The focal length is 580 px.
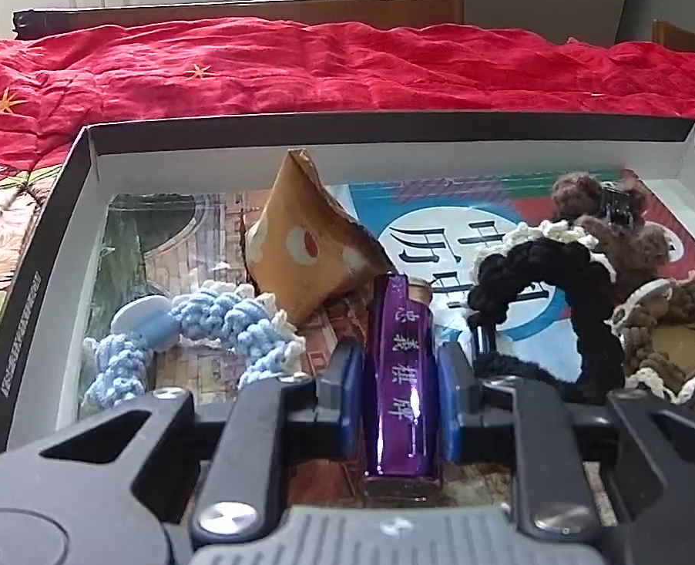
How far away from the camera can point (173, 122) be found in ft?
0.753

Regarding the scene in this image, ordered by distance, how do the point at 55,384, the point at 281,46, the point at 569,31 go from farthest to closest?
the point at 569,31, the point at 281,46, the point at 55,384

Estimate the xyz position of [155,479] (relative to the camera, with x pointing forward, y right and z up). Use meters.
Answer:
(0.076, -0.028, -0.028)

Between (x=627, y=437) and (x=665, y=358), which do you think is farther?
(x=665, y=358)

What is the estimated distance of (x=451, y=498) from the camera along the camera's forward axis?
148 mm

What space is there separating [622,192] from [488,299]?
86 mm

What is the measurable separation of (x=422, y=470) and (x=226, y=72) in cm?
30.3

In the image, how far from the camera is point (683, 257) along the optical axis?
0.230 meters

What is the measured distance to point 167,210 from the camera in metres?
0.231

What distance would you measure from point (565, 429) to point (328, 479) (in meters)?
0.083

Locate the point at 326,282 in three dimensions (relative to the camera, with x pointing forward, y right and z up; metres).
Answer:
(0.184, -0.007, 0.000)

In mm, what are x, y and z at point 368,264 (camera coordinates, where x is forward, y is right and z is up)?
(194, 7, 6)

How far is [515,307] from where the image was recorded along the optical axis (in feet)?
0.674

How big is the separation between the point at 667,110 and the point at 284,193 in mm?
323

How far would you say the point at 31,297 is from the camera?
0.526 feet

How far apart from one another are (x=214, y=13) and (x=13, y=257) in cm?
39.5

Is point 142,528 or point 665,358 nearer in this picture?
point 142,528

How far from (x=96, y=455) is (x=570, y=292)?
14.0cm

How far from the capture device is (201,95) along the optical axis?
1.070 ft

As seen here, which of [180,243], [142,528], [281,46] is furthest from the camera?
[281,46]

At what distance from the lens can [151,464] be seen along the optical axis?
2.99 inches

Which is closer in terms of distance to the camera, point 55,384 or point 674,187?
point 55,384

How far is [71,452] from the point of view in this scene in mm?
80
